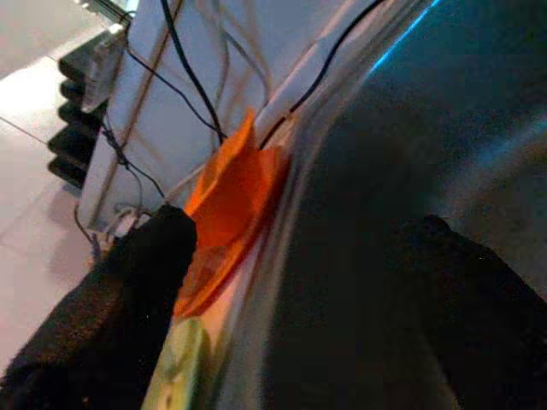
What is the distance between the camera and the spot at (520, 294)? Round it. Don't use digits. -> Seven centimetres
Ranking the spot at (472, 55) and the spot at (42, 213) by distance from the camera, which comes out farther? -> The spot at (42, 213)
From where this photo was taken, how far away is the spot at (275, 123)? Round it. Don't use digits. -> Forty-seven centimetres
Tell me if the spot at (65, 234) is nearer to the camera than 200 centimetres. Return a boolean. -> True
